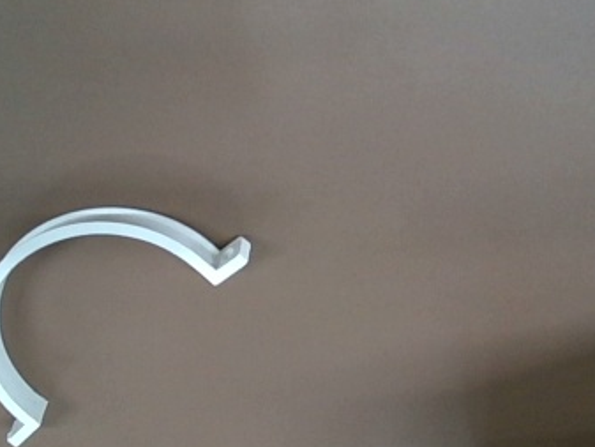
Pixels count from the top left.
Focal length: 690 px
How far would I have to move to get from pixel (477,433) to pixel (392,306) in a straight line? Answer in m. 0.128 m.
whats closer to the camera pixel (332,327) or pixel (244,36) Pixel (244,36).
Is it more than 0.21 m from the camera to pixel (191,52)? Yes.
What's the range from the camera to pixel (477,433)? Answer in m. 0.483 m.
Camera-to-pixel (392,306) range? Answer in m. 0.437 m.
Tell me: pixel (366,82) or pixel (544,378), which is nearer the camera? Pixel (366,82).
